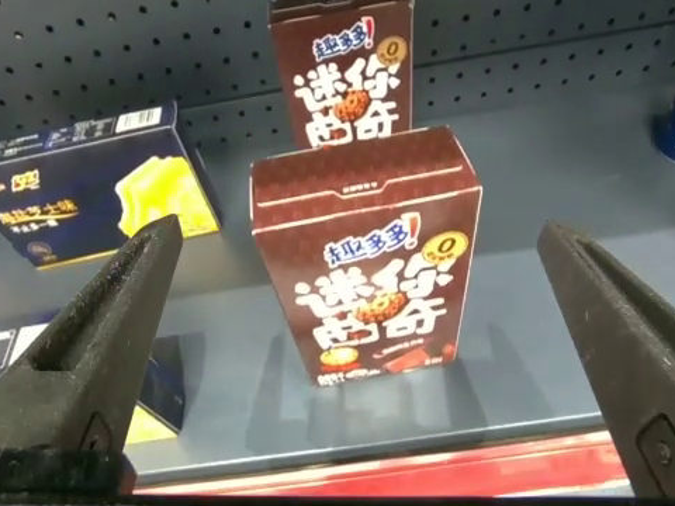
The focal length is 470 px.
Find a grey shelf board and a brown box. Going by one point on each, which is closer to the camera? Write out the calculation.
Grey shelf board: at (571, 167), depth ≈ 38.4 cm
Brown box: at (366, 205), depth ≈ 17.3 cm
Depths: 17.3 < 38.4
Answer: brown box
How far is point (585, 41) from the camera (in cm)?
39.8
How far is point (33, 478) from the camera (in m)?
0.06
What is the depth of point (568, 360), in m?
0.28
